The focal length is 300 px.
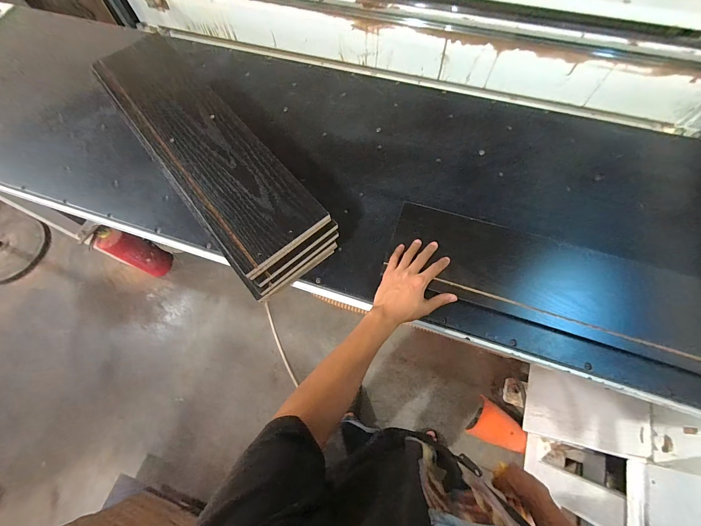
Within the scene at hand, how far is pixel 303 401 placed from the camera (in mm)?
389

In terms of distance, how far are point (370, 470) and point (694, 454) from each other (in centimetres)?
68.0

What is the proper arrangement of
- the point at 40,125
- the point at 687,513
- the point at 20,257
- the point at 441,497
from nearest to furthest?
the point at 441,497
the point at 687,513
the point at 40,125
the point at 20,257

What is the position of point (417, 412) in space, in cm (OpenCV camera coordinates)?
(28.8, 64.5, 130.0)

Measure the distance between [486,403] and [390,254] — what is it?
97.5 centimetres

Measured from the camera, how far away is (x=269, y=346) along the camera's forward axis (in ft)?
4.676

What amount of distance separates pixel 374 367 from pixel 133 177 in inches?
43.49

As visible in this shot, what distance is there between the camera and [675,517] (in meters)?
0.575

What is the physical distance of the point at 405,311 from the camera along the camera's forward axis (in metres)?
0.527

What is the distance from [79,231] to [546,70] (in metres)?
1.824

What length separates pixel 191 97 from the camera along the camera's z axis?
0.647m

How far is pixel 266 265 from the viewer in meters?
0.503

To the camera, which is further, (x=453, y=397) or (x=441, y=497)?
(x=453, y=397)

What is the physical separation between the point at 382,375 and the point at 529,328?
89.9 cm

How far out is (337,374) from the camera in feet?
1.414

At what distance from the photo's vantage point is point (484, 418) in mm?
1200

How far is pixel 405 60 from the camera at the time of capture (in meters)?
1.005

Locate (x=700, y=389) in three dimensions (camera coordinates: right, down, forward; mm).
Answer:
(571, 207, 493)

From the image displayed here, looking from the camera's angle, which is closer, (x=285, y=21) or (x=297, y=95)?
(x=297, y=95)

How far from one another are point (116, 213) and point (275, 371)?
96.2 cm

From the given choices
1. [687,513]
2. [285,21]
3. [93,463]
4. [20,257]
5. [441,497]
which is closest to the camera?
[441,497]

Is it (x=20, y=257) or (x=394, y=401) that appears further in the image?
(x=20, y=257)

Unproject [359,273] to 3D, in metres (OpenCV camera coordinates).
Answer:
(0.018, 0.021, 0.591)
